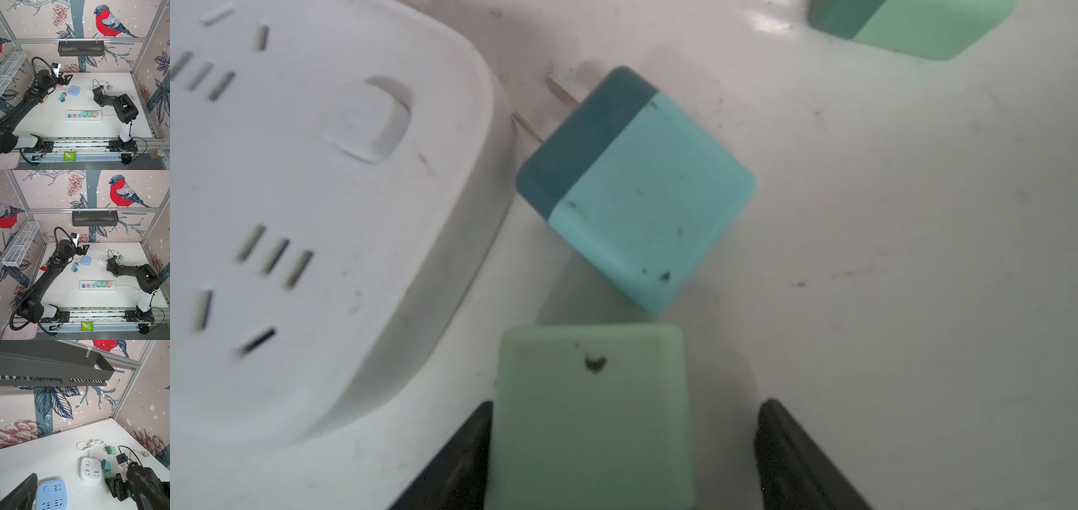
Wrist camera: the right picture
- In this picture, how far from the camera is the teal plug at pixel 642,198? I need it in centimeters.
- Around 9 centimeters.
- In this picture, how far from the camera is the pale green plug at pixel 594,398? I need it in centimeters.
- Around 8 centimeters.
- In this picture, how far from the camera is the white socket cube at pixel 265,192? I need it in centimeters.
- Around 8 centimeters.
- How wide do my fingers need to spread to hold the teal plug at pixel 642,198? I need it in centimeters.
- Around 4 centimeters.
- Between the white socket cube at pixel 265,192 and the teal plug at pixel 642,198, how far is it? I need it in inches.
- Around 3 inches.
